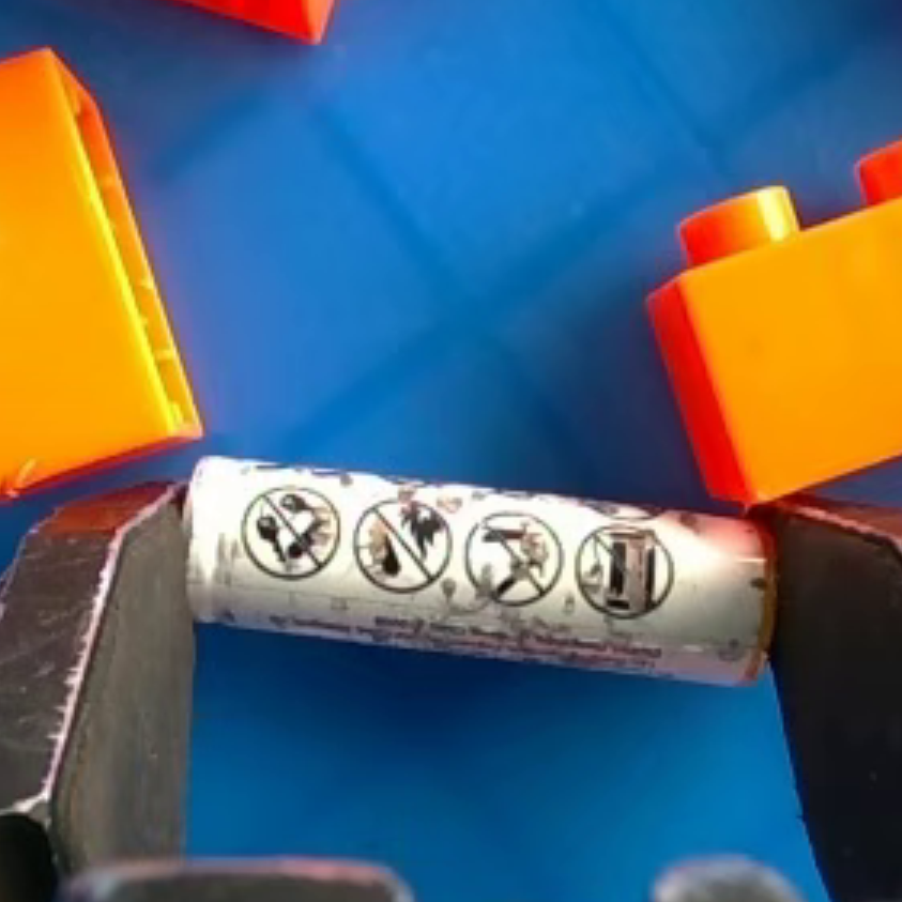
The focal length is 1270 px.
In this picture, how far from the camera is the whitish-silver cylindrical battery near <309, 553>?
approximately 4.0 inches

What is the length of the whitish-silver cylindrical battery near <309, 553> at its widest or tallest, whichever is longer?
approximately 1.8 inches

Give your best guess for how wide the whitish-silver cylindrical battery near <309, 553> is.
approximately 0.5 inches

